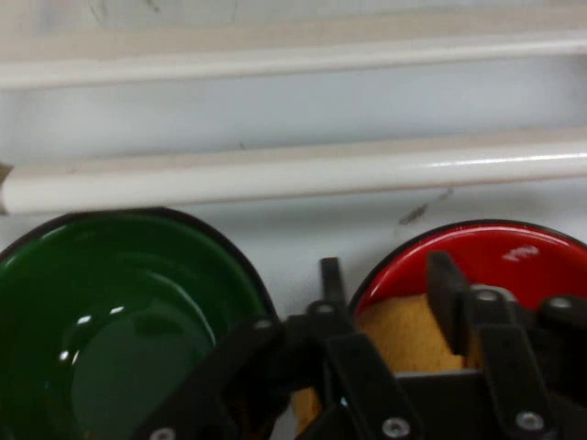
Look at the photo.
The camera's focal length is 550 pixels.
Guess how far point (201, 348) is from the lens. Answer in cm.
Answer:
The camera is 28.9 centimetres from point (201, 348).
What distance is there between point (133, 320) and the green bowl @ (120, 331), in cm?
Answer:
Just about 0.8 centimetres.
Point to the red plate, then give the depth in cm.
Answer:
(514, 258), 25.8 centimetres
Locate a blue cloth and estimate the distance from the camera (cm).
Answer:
I can't see the blue cloth here.
